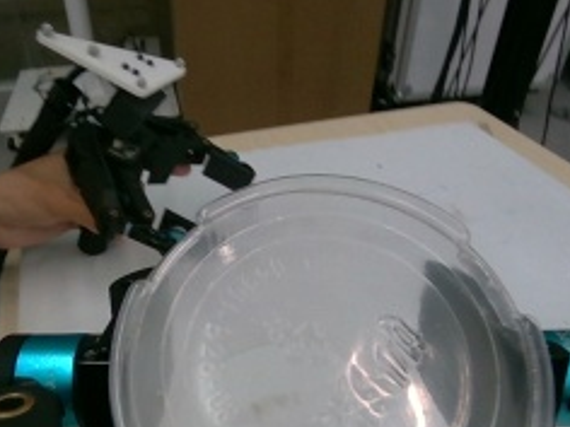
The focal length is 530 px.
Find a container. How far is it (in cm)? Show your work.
Pixel: (332, 387)
Edge pixels: (112, 373), (549, 373)
Span in the image = 549 − 112 = 437 px
Physical span ≈ 6.6 cm
Depth = focal length × physical span / span in the image = 530 × 6.6 / 437 = 8.0 cm
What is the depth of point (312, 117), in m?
1.987
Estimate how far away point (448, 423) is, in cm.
8.1
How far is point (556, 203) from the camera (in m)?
0.477
